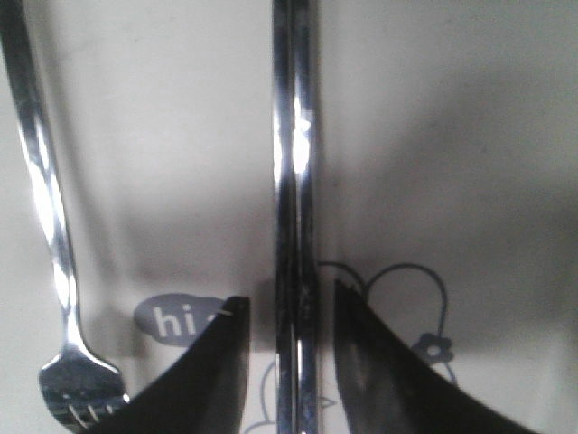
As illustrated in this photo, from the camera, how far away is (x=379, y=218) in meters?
0.117

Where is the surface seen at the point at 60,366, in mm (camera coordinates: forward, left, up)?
(120, 60, -43)

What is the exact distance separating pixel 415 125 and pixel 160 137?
0.207ft

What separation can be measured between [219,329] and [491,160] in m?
0.077

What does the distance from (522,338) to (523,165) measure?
51mm

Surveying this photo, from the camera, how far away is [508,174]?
11.2cm

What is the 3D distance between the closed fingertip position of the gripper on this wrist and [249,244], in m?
0.026

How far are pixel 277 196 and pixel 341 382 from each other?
0.048 metres

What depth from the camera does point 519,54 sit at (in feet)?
0.335

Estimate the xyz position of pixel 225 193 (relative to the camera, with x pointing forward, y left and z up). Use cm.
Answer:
(11.6, 1.6, 0.4)

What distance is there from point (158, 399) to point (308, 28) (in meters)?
0.080

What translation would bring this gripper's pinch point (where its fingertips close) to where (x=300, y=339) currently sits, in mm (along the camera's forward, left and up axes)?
(10, -1, -6)

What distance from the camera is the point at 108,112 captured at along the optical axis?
110mm

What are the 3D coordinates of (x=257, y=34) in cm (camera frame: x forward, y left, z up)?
(10.3, 0.7, 3.9)

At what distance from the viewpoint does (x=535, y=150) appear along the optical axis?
4.30 inches

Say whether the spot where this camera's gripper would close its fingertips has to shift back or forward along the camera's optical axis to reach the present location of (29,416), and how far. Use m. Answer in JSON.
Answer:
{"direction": "forward", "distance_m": 0.027}

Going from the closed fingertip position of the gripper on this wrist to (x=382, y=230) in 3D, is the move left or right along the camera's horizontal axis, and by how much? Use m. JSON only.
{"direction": "right", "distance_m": 0.023}

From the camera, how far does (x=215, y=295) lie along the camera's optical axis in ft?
0.415

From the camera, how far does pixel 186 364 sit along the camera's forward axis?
8.1cm

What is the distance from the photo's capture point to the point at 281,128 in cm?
10.9

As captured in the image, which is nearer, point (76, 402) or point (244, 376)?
point (244, 376)

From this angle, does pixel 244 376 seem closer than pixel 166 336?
Yes

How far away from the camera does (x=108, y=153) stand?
114 millimetres

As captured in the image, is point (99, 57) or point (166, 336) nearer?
point (99, 57)

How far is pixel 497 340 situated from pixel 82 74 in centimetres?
13.1
